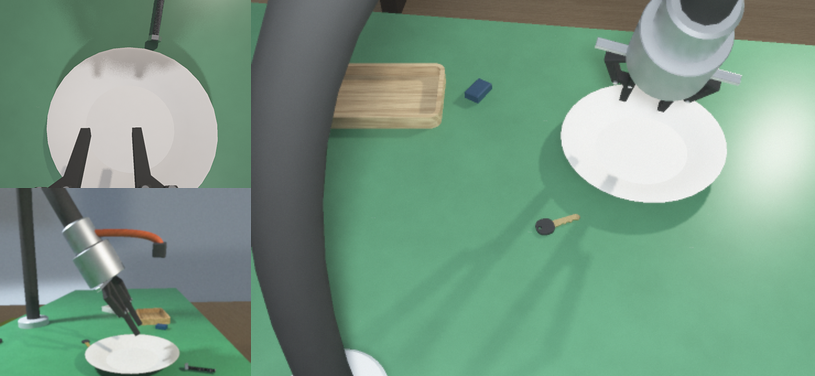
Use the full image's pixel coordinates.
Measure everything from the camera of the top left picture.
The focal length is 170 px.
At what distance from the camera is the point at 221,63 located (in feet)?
0.611

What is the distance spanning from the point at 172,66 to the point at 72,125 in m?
0.130

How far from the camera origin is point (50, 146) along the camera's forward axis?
19.7cm

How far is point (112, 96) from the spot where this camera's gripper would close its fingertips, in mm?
63

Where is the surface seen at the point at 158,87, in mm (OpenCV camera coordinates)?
(35, -7, 190)

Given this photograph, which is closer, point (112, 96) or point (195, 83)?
point (195, 83)

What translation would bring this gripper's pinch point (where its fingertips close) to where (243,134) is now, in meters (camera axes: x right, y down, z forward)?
(0.140, 0.012, 0.044)

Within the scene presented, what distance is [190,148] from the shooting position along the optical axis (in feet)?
0.608

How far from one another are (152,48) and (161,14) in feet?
0.116

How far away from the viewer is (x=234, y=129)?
190 millimetres

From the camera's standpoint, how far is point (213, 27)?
18.5 centimetres

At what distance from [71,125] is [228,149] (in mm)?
180

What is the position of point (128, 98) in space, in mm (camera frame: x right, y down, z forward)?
(3, 5, 198)

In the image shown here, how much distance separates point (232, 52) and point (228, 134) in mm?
89

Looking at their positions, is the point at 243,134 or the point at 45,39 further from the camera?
the point at 45,39

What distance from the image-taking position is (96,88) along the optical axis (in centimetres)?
19.8

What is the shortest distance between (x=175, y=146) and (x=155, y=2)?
0.524 feet

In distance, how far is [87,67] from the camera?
187mm

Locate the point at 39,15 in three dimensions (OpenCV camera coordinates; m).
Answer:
(-0.103, -0.095, 0.209)

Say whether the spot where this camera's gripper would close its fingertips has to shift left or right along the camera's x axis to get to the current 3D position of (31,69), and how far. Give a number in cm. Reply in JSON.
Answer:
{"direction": "left", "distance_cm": 10.5}

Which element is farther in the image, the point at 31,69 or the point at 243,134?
the point at 31,69

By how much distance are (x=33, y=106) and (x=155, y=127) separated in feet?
0.503

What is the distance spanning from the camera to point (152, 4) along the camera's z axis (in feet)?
0.627

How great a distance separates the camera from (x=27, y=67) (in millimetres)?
216
